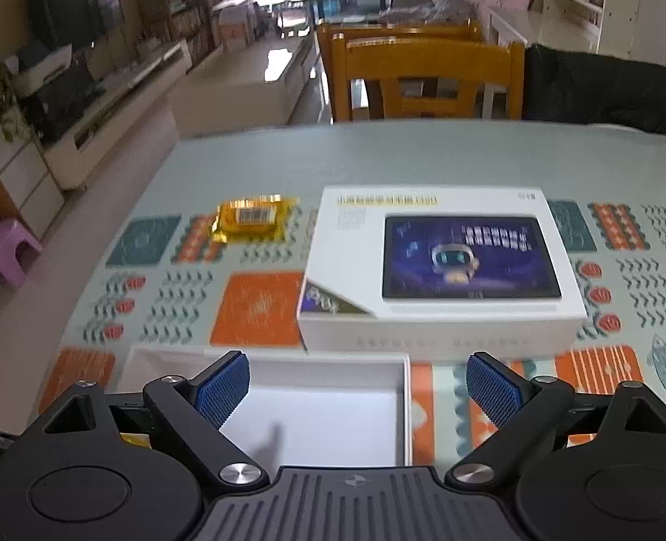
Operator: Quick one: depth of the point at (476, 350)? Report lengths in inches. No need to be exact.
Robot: 13 in
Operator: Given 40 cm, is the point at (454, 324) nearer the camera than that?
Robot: yes
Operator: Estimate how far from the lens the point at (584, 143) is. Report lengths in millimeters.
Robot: 576 mm
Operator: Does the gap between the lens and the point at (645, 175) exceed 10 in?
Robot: yes
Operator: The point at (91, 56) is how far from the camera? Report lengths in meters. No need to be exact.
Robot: 2.28 m
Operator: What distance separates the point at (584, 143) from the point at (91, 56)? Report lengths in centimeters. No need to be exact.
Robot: 317 cm
